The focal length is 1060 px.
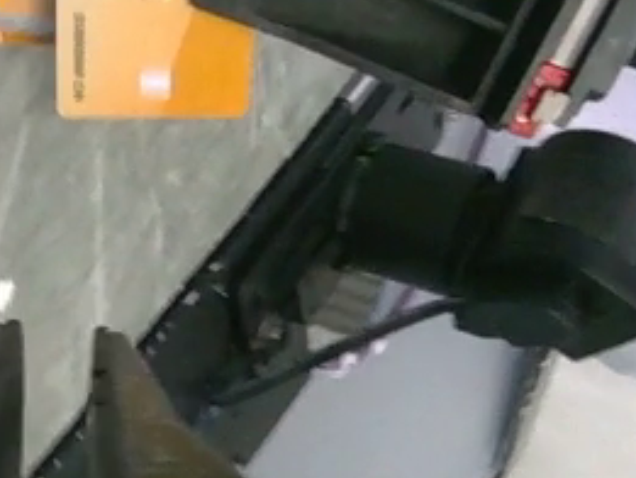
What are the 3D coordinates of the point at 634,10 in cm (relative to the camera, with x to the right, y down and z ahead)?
(7.5, -5.5, 27.5)

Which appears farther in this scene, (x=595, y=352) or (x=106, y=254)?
(x=595, y=352)

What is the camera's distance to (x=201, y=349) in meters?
0.447

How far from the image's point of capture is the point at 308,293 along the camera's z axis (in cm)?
50.0

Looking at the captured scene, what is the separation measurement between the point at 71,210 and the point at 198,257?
9.0 cm

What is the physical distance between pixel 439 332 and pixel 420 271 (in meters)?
0.255

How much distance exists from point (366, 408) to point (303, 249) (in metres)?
0.189

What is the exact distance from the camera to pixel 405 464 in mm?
752

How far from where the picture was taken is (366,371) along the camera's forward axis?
24.67 inches

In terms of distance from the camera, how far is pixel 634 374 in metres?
0.453

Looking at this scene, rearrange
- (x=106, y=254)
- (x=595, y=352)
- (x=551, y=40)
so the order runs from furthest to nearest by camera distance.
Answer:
(x=595, y=352), (x=106, y=254), (x=551, y=40)

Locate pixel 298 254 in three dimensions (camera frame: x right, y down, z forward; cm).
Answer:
(-1.1, 0.7, 48.4)

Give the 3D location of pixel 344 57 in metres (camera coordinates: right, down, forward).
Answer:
(0.006, -0.048, 0.287)

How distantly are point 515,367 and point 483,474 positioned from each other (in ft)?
0.326

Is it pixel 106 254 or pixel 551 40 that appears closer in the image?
pixel 551 40

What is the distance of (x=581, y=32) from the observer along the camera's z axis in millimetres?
278

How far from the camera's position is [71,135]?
332 mm

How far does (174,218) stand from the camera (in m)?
0.400

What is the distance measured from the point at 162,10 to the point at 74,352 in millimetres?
140

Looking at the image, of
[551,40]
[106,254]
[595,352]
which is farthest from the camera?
[595,352]

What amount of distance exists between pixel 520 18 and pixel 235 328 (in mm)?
221

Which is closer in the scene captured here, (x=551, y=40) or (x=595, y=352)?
(x=551, y=40)

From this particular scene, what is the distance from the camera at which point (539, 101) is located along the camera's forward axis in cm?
28.1
